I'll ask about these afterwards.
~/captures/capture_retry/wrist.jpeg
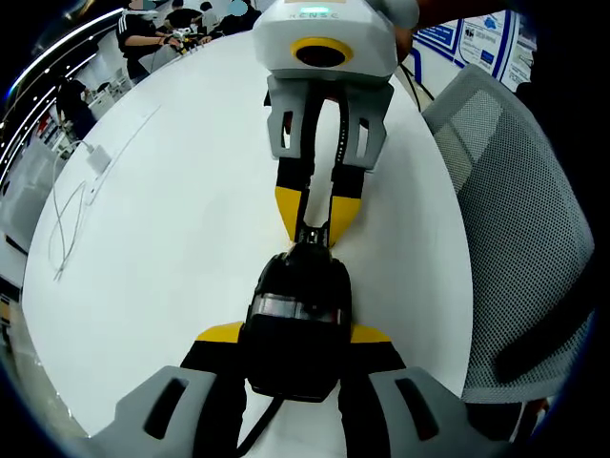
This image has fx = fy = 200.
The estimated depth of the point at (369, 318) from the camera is 15 centimeters.
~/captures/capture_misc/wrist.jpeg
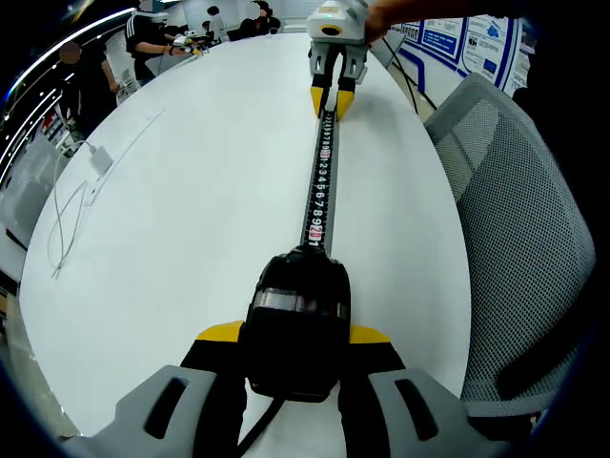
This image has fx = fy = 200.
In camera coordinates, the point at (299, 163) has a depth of 22 centimeters.
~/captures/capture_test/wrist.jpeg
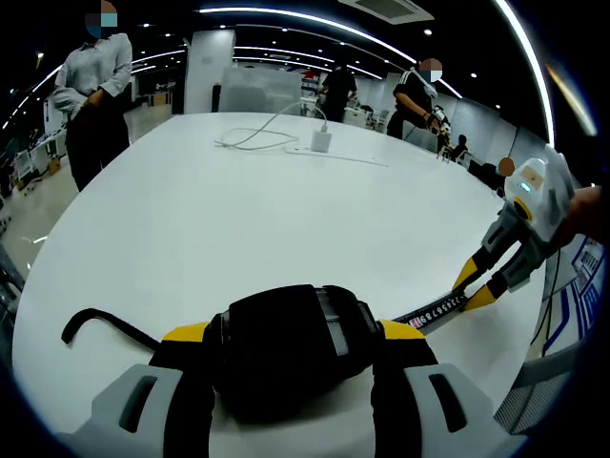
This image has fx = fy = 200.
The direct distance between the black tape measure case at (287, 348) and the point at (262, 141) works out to 50 centimeters.
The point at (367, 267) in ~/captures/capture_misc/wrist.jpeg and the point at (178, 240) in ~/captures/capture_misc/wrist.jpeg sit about 19 centimeters from each other.
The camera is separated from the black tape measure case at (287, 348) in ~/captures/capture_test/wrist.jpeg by 6 centimeters.
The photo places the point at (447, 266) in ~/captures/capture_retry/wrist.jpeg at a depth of 16 centimeters.
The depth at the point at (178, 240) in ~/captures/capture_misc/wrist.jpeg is 18 centimeters.
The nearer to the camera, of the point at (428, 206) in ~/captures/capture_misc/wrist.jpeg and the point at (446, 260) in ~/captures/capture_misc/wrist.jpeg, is the point at (446, 260) in ~/captures/capture_misc/wrist.jpeg.
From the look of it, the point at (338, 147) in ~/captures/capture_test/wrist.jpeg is 55 centimeters from the camera.
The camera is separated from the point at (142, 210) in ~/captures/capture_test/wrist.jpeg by 21 centimeters.
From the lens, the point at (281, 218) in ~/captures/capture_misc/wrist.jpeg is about 19 centimeters away.
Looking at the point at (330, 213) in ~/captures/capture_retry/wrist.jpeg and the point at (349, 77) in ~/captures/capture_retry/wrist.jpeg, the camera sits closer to the point at (349, 77) in ~/captures/capture_retry/wrist.jpeg.
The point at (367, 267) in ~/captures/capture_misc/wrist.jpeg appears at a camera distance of 17 centimeters.
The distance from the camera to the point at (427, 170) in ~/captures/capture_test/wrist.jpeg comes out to 65 centimeters.
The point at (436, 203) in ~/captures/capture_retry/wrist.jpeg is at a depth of 19 centimeters.
